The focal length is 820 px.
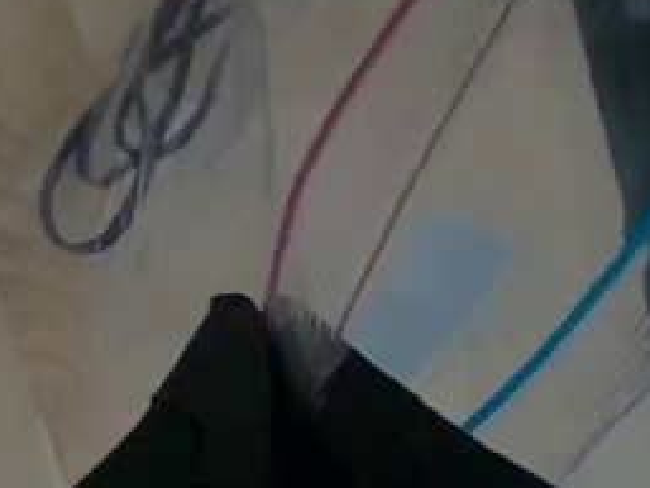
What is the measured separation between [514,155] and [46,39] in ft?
0.501

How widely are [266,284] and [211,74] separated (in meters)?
0.063

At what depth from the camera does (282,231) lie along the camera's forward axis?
0.799 ft

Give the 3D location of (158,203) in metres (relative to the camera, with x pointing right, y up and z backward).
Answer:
(-0.047, 0.011, -0.226)

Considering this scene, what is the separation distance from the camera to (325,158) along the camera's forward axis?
247mm

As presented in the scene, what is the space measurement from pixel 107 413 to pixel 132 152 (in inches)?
2.88

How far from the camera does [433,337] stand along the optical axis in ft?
0.885

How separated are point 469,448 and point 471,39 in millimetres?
215

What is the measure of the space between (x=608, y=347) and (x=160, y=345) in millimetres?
158

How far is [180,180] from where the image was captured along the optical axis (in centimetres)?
22.8

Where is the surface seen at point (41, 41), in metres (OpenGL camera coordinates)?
(-0.076, 0.054, -0.208)

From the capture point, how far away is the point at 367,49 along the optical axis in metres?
0.250

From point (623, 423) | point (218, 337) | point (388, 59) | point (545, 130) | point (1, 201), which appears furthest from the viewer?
point (623, 423)

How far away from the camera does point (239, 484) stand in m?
0.061

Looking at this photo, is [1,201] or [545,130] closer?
[1,201]

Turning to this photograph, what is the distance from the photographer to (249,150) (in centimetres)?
23.7

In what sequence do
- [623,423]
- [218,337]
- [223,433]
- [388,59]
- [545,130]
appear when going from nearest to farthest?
1. [223,433]
2. [218,337]
3. [388,59]
4. [545,130]
5. [623,423]

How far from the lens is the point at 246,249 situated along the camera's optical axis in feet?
0.785

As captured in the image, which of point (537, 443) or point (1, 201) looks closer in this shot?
point (1, 201)

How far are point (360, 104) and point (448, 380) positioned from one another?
9.3 cm

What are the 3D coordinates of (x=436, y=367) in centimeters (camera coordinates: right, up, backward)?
(3.4, -3.9, -27.1)

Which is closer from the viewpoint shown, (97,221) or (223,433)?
(223,433)

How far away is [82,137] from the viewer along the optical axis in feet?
0.706
